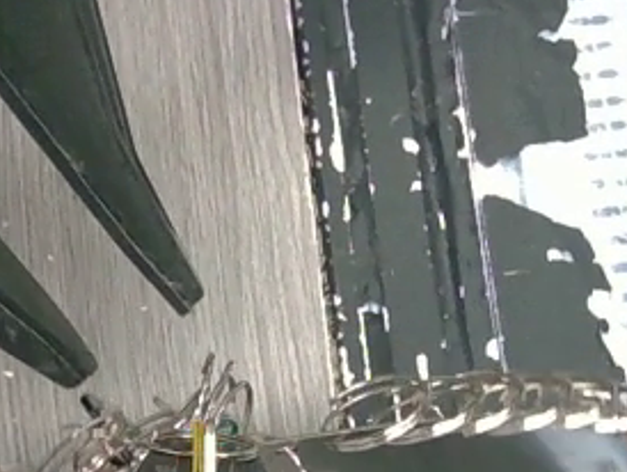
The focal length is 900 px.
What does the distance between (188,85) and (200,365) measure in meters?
0.114

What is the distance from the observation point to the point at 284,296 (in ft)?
1.161

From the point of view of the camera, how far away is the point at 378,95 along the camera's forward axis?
0.372m

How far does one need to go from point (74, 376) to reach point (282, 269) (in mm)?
204

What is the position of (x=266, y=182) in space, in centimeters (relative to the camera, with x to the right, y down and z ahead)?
(-1.9, -2.1, 36.4)

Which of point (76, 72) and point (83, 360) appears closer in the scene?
point (76, 72)

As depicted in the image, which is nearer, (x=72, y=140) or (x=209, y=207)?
(x=72, y=140)

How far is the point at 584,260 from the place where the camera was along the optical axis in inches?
13.99

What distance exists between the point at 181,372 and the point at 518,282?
13.4cm

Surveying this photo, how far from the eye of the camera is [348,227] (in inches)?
14.16

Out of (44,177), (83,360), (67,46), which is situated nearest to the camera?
(67,46)

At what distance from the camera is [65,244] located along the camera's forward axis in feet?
1.172

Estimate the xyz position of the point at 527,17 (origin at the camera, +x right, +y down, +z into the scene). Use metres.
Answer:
(0.082, -0.084, 0.376)

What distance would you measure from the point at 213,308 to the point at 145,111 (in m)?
0.086

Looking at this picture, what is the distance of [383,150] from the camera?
14.43 inches

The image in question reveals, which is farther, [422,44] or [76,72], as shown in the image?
[422,44]

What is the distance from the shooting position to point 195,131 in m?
0.368

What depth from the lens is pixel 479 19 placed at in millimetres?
376

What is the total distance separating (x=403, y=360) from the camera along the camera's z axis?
348 millimetres

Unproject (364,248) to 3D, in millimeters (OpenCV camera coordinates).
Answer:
(19, 6, 358)

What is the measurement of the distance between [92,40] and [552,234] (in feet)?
0.869

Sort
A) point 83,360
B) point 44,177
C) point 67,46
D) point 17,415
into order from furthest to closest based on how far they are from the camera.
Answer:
point 44,177
point 17,415
point 83,360
point 67,46

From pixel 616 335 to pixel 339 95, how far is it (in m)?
0.141
